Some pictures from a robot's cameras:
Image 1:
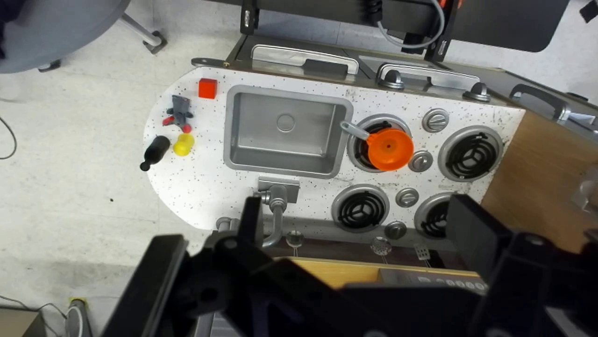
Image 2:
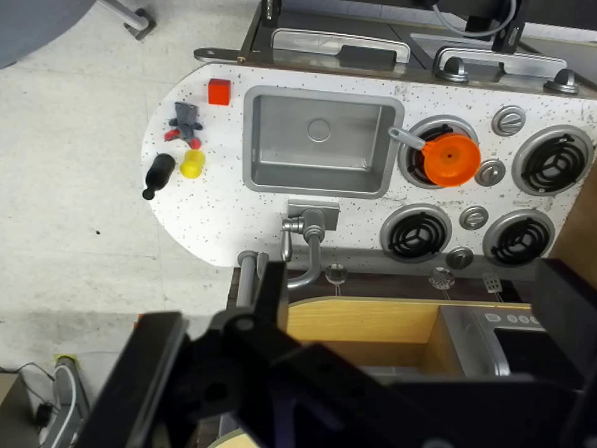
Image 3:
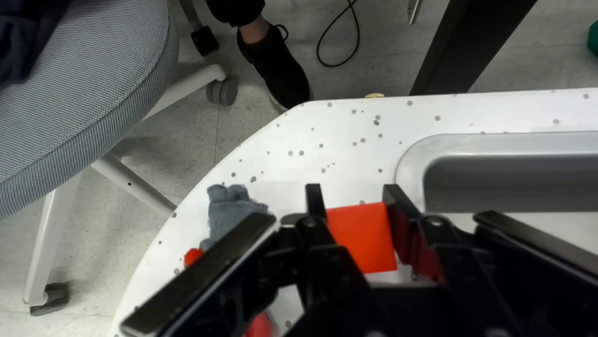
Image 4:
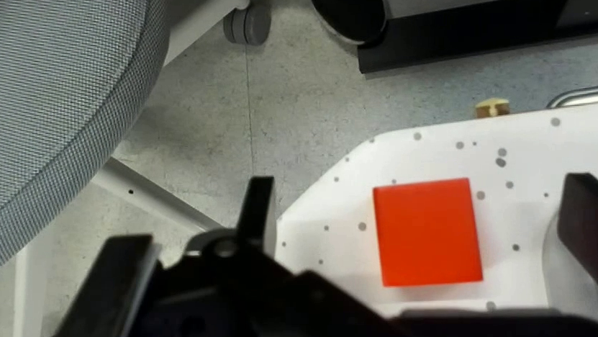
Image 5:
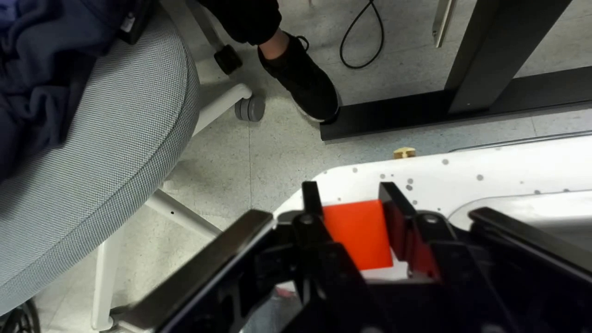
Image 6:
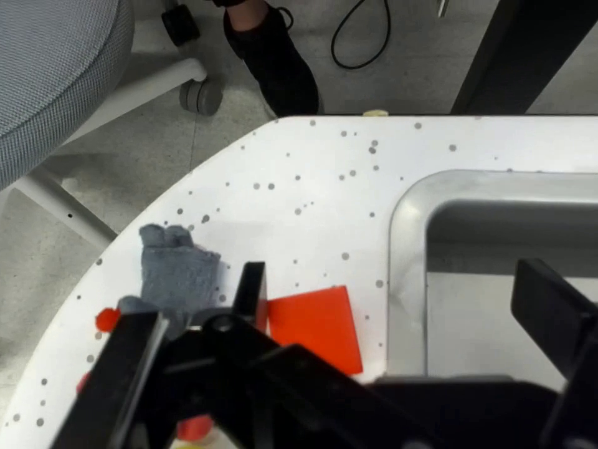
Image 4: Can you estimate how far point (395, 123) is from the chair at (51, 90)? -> 485 millimeters
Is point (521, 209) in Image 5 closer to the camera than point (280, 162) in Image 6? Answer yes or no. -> yes
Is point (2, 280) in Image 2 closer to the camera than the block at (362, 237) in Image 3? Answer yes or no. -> no
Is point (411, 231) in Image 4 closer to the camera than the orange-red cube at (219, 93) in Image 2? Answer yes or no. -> yes
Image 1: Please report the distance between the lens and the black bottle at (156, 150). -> 697 millimeters
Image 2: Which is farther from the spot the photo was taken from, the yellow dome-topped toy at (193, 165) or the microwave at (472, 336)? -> the yellow dome-topped toy
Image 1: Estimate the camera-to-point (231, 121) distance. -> 699 millimeters
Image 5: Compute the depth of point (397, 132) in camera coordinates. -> 734 millimeters
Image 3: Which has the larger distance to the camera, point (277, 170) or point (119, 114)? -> point (119, 114)
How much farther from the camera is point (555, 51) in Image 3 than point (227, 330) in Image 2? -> 661 millimeters
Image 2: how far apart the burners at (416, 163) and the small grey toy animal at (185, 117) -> 385 millimeters
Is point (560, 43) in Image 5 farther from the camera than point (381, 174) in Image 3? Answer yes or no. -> yes
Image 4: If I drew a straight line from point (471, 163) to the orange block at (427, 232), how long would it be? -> 36 millimeters
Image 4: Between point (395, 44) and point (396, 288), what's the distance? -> 585 millimeters
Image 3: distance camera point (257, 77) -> 852 millimeters
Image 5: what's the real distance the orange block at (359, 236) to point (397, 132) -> 618 millimeters
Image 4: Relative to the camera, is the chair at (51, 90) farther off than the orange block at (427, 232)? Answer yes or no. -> yes
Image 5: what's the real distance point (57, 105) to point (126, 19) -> 122 millimeters
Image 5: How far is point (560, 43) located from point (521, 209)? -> 740 millimeters
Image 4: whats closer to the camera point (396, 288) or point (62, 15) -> point (396, 288)
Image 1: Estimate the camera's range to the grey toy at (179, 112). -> 684 millimeters
